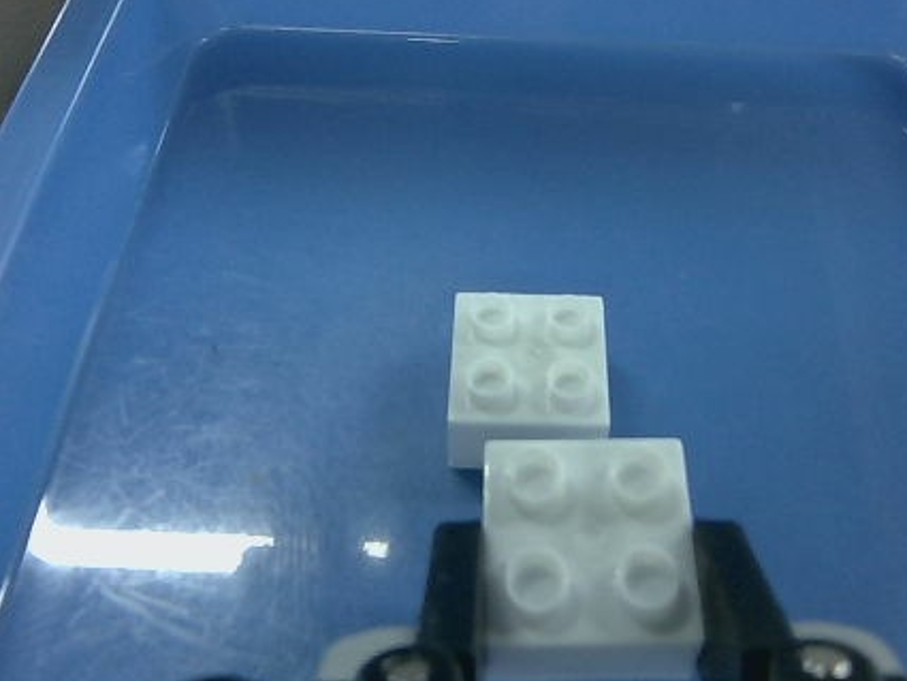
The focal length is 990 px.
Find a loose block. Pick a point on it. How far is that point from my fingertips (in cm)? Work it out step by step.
Where the fingertips would meet: pixel (587, 583), depth ≈ 16.0 cm
Loose block: pixel (528, 374), depth ≈ 20.0 cm
Ahead = object depth - fingertip depth = 20.0 - 16.0 = 4.0 cm
Right of the fingertips ≈ -0.9 cm
Down from the fingertips ≈ -2.8 cm
Distance = √(ahead² + right² + down²) = √(4.0² + (-0.9)² + (-2.8)²) = 5.0 cm
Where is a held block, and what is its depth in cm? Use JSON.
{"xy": [590, 553], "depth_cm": 14.7}
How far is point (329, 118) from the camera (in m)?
0.278
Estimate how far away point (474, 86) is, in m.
0.289
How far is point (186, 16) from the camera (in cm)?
29.3
